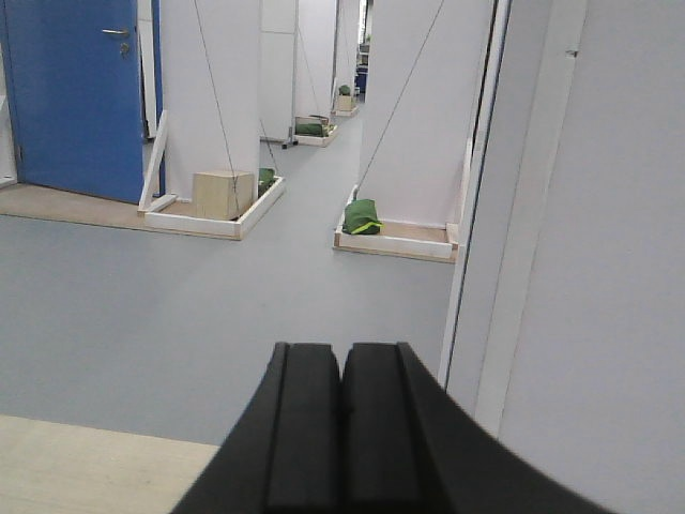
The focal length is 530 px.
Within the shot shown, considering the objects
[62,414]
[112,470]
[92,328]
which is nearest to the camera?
[112,470]

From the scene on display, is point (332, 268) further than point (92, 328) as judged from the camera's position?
Yes

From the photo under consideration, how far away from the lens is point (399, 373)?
100mm

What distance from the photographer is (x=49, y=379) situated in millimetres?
1603

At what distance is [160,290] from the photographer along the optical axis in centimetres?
223.7

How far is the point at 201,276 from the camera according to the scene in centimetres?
239.9

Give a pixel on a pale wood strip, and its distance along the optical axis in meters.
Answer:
(76, 465), 1.257 meters

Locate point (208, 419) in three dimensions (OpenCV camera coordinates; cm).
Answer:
(-37.3, 50.4, 147.7)

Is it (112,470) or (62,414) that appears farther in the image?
(62,414)

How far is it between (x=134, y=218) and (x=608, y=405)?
2.934m

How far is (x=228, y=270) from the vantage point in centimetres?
248.8

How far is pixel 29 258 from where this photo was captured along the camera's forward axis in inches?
97.13

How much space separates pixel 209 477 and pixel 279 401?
0.021m

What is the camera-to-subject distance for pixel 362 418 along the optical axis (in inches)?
3.49

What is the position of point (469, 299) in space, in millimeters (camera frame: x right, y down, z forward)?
(123, 60, 515)

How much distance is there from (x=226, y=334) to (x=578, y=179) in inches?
64.37

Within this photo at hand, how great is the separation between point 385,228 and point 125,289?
1.602 metres

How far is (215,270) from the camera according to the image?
247.6cm
